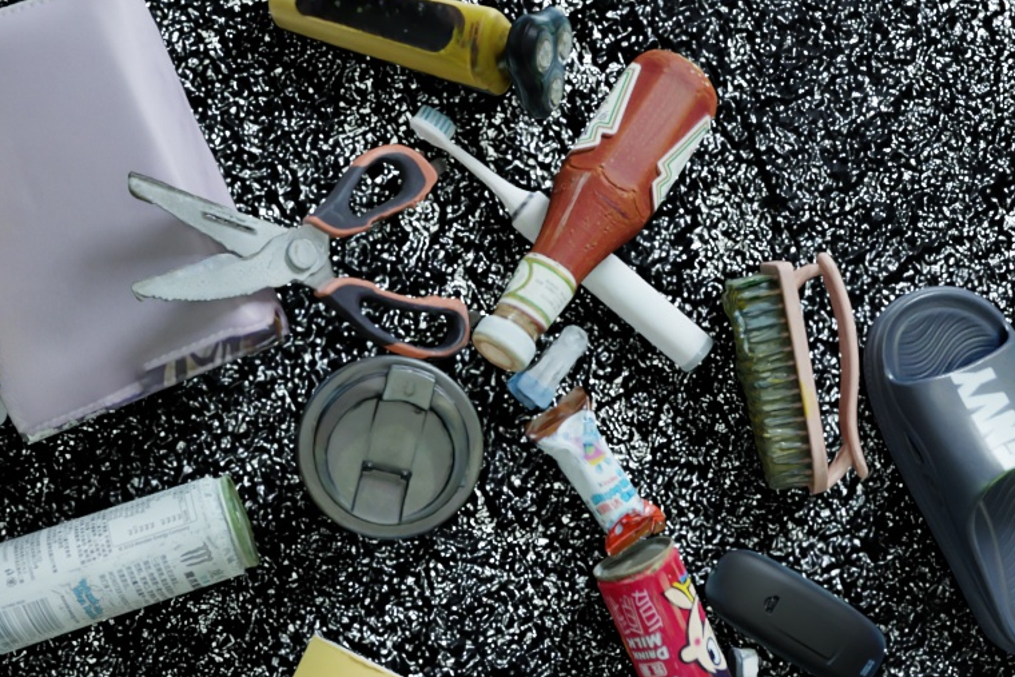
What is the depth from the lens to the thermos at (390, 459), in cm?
65.9
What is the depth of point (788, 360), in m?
0.72
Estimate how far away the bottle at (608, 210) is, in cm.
69.0
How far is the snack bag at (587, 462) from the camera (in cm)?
74.8
